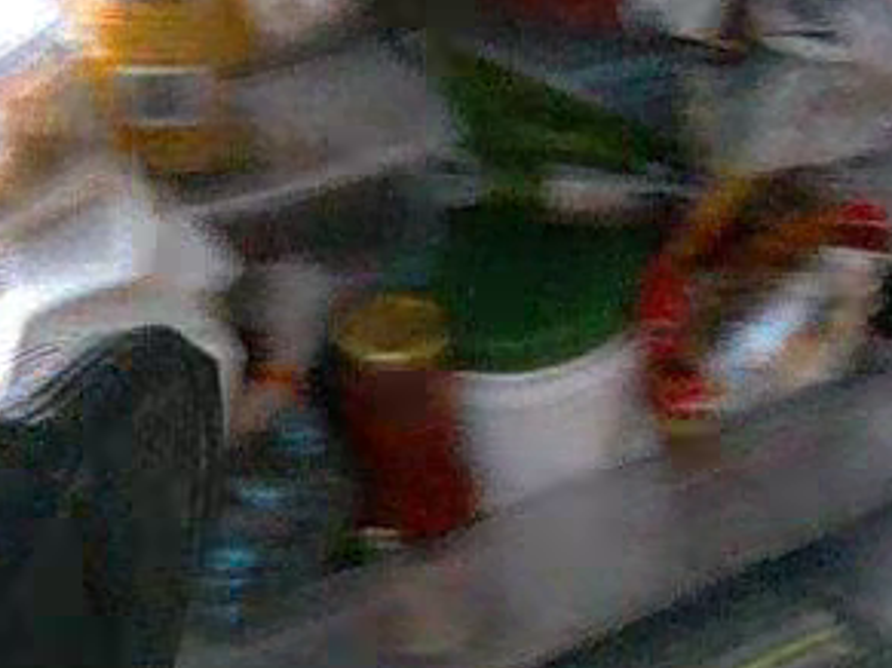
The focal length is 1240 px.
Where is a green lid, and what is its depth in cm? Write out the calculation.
Pixel: (544, 341)
Edges: (432, 276), (636, 301)
Apparent size = √((636 − 432)² + (301 − 276)²) = 206 px
Physical size ≈ 8.1 cm
Depth = focal length × physical size ÷ apparent size = 1240 × 8.1 ÷ 206 = 48.8 cm
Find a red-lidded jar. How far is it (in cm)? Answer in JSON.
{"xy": [400, 409], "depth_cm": 45.5}
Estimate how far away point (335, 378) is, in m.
0.454
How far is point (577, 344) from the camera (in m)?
0.480
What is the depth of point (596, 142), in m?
0.505
